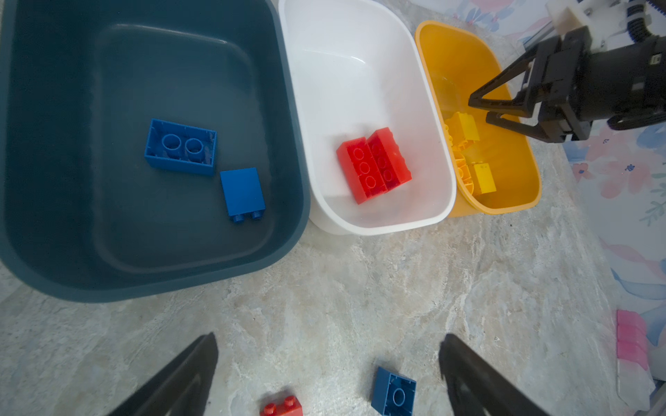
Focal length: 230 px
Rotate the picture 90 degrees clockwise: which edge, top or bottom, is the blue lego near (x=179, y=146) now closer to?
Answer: top
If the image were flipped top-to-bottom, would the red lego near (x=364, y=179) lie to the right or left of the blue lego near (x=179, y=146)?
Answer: right
